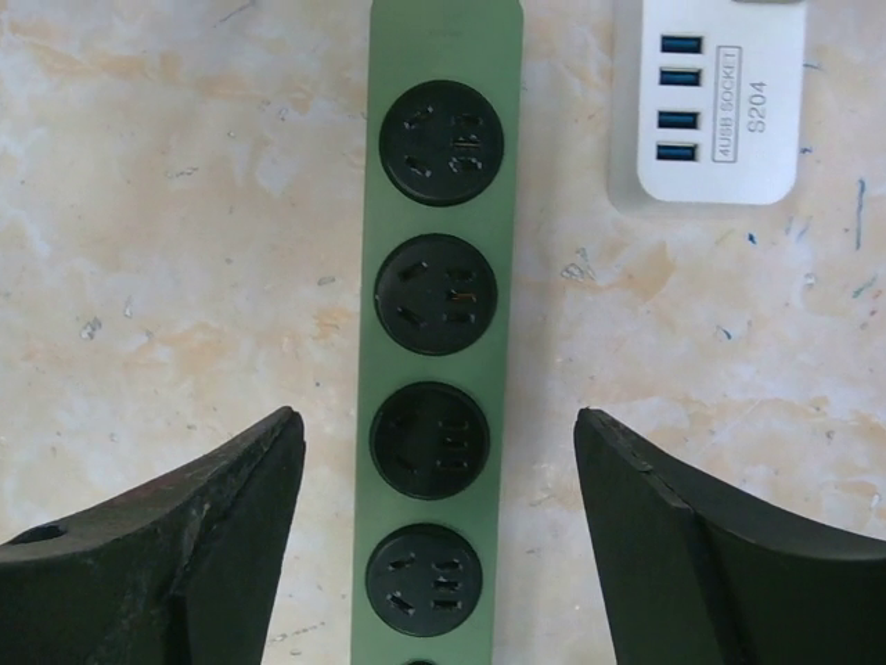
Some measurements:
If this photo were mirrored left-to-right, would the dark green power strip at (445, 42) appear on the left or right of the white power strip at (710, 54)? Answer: Right
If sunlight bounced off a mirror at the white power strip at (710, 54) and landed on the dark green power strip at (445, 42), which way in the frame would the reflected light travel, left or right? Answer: Left
